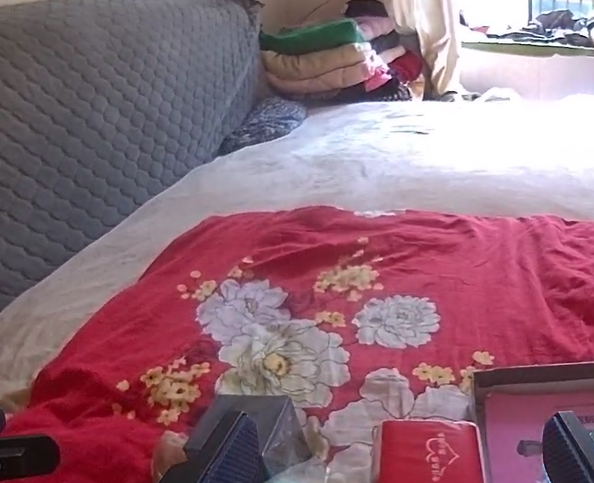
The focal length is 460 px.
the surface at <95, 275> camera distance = 0.797 m.
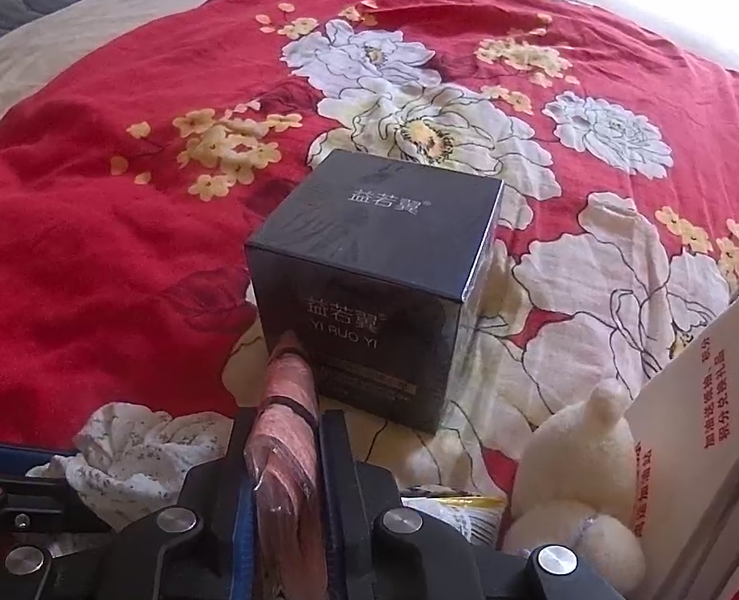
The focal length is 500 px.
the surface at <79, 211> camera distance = 0.243 m.
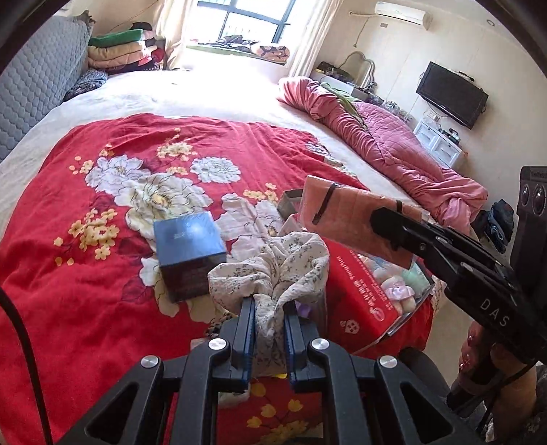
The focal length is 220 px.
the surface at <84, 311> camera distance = 0.172 m.
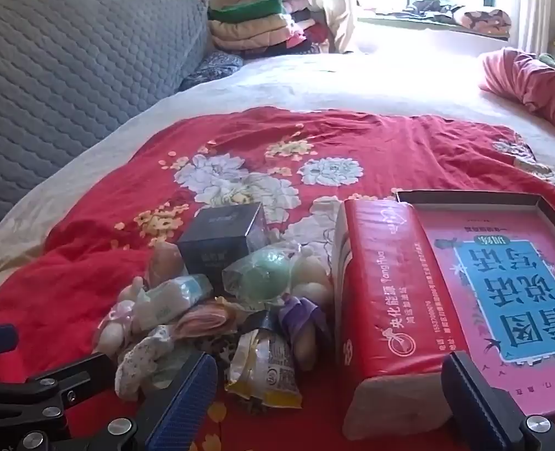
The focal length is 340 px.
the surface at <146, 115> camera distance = 1.021 m.
